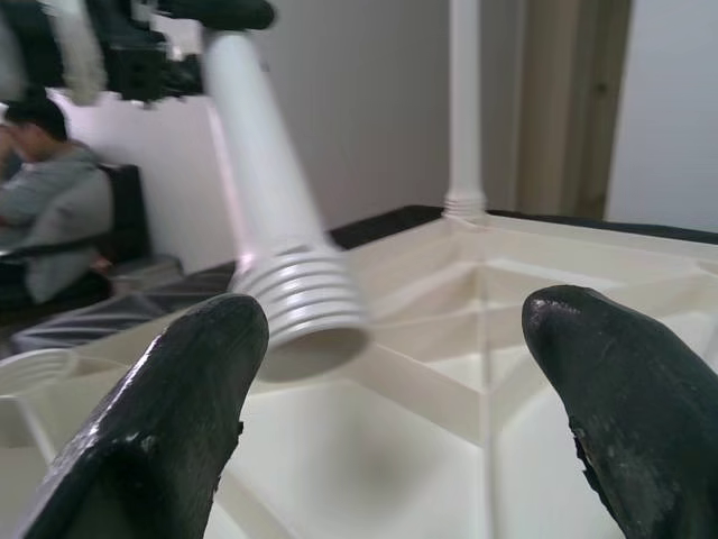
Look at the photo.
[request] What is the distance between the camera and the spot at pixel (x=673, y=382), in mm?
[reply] around 61 millimetres
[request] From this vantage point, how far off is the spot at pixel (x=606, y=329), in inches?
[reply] around 3.0 inches
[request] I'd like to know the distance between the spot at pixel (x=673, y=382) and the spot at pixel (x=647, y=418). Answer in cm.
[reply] around 0.6 centimetres
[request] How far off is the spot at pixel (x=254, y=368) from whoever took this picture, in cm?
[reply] around 9.2 centimetres
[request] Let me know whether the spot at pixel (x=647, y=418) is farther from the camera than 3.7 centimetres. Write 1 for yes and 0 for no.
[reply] 1
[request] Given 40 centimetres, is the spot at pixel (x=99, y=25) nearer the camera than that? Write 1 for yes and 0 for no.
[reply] 1
